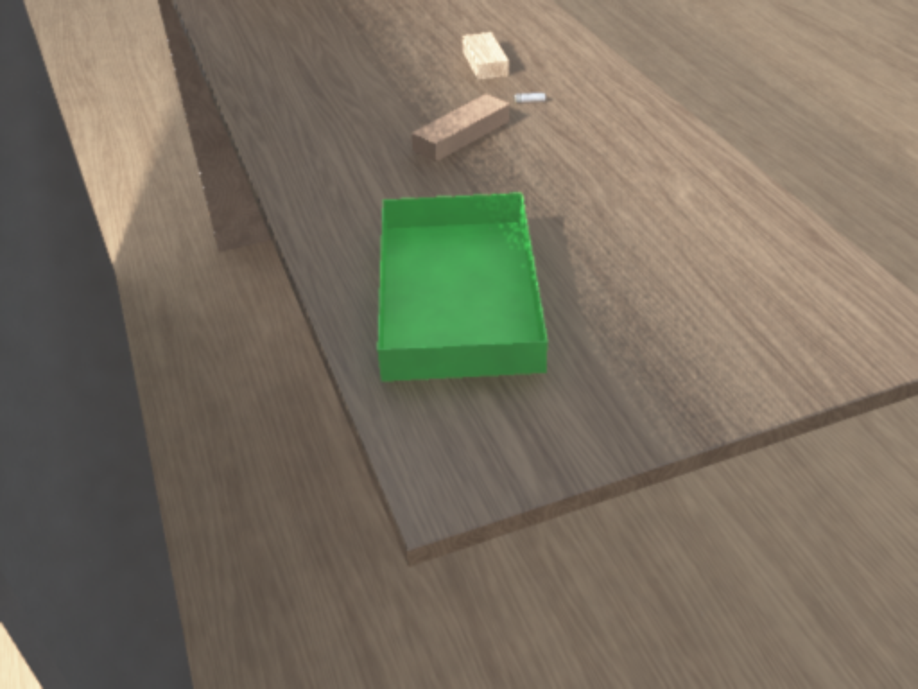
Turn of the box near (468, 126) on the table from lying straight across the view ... 46°
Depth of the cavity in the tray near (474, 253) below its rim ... 4.6 centimeters
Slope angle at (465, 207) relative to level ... 90°
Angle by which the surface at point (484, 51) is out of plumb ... 89°
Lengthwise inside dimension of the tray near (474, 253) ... 30.7 centimeters
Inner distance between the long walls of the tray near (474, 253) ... 18.7 centimeters
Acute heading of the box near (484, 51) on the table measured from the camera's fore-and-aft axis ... 11°
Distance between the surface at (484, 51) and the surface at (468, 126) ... 27.8 centimeters
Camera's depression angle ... 41°
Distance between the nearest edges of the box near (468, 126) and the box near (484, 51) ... 11.9 centimeters
